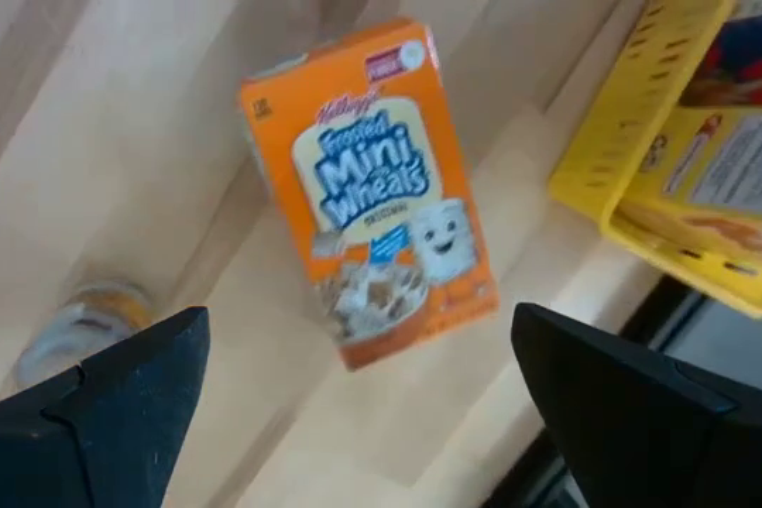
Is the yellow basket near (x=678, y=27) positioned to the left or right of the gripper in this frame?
right
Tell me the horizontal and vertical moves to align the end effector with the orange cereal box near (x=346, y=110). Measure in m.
0.004 left and 0.044 up
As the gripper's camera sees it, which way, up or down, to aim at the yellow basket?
up
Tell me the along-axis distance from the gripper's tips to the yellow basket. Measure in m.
0.116
